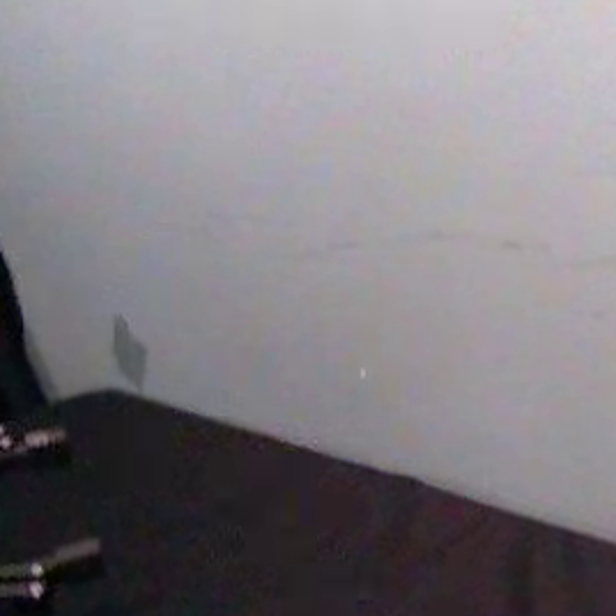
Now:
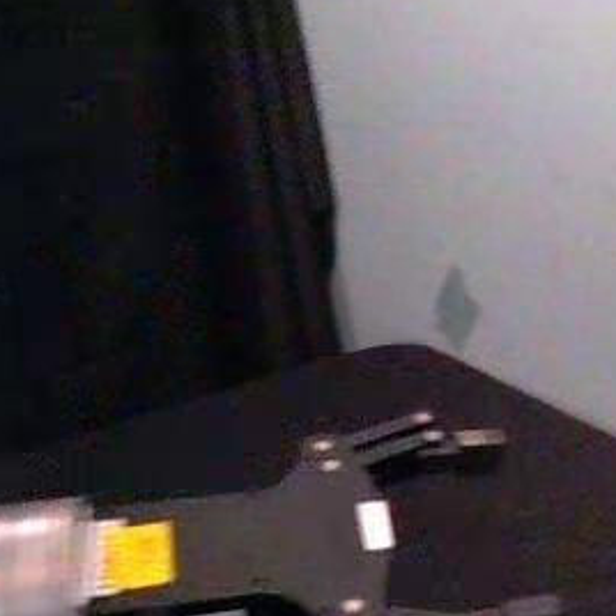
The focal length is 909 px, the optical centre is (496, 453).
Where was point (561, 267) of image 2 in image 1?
[193, 301]
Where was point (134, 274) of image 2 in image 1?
out of view
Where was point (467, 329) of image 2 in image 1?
[142, 369]
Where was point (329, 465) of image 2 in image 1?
out of view
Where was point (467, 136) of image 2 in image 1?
[96, 200]
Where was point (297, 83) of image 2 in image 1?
out of view
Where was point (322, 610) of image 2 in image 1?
out of view
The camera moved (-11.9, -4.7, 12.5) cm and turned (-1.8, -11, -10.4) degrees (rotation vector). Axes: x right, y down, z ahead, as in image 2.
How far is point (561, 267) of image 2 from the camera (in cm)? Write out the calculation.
Same point in image 1: (193, 301)
Lens distortion: small
Without the rotation = (193, 301) rotated by (1.8, 11, 10.4) degrees = (408, 243)
Shift in x = 408 - 561 = -153 px
Pixels from centre = 408 - 496 = -88 px
Depth = (focal length * move right - pixels from centre * move ahead) / shift = (909 * (-11.9) - (-88) * 12.5) / (-153) = (-10817.1 - (-1100)) / (-153) = -9717.1 / (-153) = 63.5 cm
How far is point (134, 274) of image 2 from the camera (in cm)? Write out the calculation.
Same point in image 1: out of view, so can't triangulate
Depth ~ 83.6 cm
